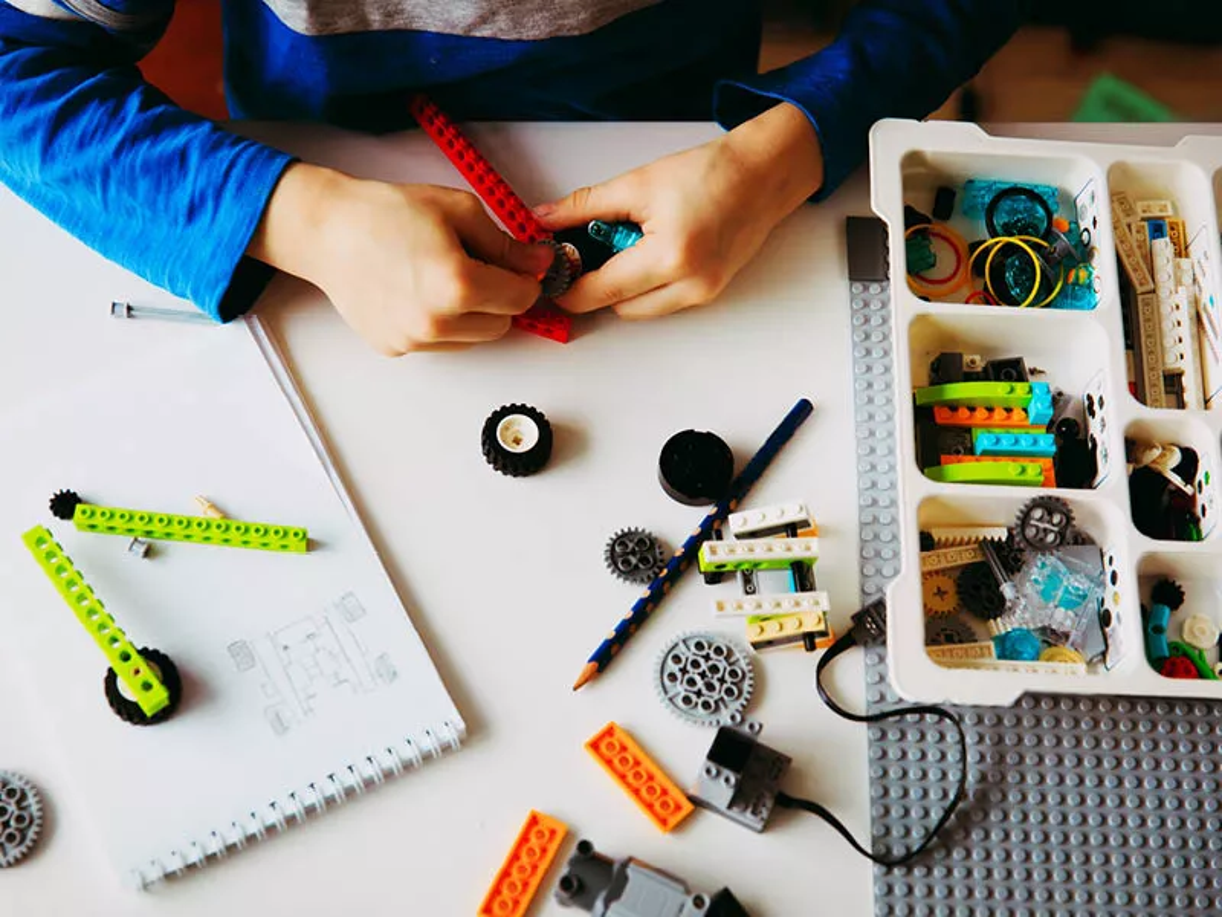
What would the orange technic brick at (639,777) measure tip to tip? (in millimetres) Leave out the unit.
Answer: 47
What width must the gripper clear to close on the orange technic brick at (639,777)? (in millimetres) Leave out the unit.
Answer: 15
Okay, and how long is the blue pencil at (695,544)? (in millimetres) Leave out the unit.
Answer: 150
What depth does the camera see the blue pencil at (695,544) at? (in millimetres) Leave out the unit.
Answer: 624
